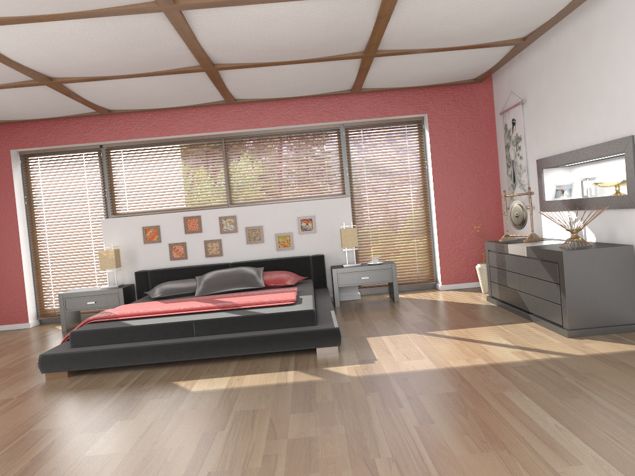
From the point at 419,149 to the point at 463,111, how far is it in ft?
2.18

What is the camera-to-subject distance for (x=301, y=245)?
6415 millimetres

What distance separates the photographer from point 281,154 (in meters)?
6.66

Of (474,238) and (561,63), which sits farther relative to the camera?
(474,238)

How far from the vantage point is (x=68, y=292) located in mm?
5964

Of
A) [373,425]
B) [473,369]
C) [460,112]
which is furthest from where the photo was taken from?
[460,112]

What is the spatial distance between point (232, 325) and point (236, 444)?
5.50 ft

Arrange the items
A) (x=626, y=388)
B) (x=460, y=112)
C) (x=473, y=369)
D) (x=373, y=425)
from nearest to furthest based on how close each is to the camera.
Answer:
(x=373, y=425) < (x=626, y=388) < (x=473, y=369) < (x=460, y=112)

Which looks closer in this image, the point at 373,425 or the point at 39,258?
the point at 373,425

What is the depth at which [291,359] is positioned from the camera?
392 cm

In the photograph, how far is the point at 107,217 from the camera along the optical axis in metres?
6.67

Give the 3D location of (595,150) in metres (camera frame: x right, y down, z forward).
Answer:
(2.18, -0.69, 4.32)

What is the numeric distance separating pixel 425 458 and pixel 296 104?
4964 mm

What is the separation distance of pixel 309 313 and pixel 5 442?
6.83 feet

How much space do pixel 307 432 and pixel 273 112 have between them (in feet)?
15.0

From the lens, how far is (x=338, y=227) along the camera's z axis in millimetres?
6412

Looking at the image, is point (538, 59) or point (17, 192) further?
point (17, 192)

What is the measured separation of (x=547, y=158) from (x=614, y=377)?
2.73m

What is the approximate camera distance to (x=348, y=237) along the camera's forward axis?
6.12 meters

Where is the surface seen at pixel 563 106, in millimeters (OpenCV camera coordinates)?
(2150, -1147, 4809)

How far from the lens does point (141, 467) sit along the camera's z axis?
2.34 metres

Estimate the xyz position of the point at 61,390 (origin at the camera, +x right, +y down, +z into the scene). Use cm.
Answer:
(-170, 101, 367)

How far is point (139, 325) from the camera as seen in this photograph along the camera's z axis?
412cm
